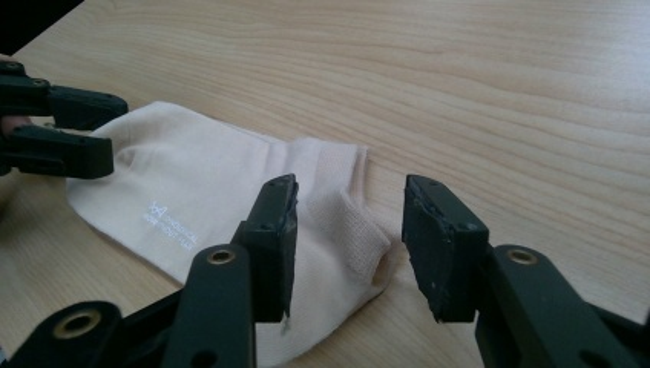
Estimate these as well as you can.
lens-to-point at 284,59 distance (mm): 231
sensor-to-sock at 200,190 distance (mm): 175
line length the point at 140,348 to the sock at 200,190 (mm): 122
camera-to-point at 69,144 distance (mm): 161
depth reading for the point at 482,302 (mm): 73
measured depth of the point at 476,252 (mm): 73
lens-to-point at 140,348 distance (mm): 60
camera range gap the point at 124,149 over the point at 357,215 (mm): 60
